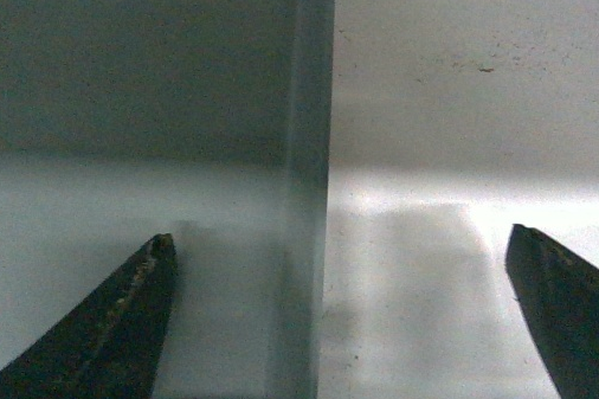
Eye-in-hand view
- Measured only along the gripper's pointing direction, how far away from the fingertips is the tray located at (109,25) in cm? Digits only.
= 5.7
- teleop check: sideways distance from claw to the tray located at (109,25) in cm?
= left: 6.4
